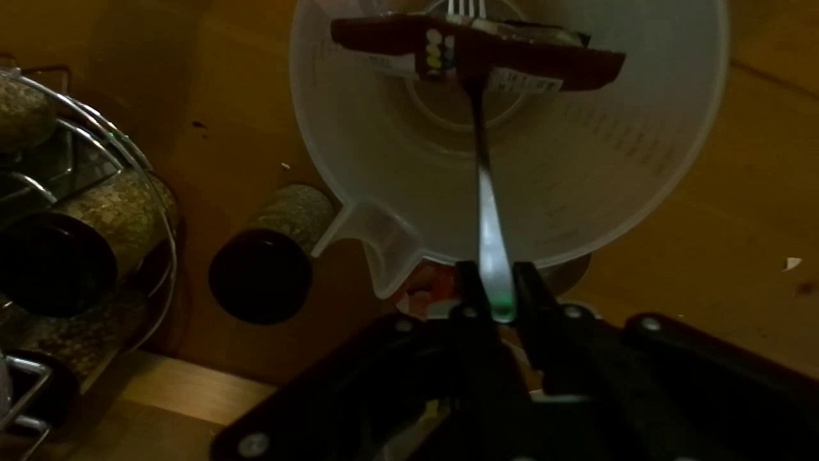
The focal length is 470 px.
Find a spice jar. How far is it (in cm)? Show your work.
Position in the image: (260, 276)
Edge pixels: (246, 225), (309, 286)
Span in pixels = sqrt((309 - 246)^2 + (286 - 225)^2) = 88 px
Real span ≈ 4.1 cm
Distance from the camera = focal length * real span / span in pixels = 470 * 4.1 / 88 = 21.9 cm
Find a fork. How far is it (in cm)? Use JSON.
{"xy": [493, 260], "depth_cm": 16.6}
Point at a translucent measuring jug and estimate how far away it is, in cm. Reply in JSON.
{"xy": [596, 149], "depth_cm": 20.4}
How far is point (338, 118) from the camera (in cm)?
18.4
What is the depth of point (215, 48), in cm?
25.9
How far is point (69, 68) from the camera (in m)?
0.26
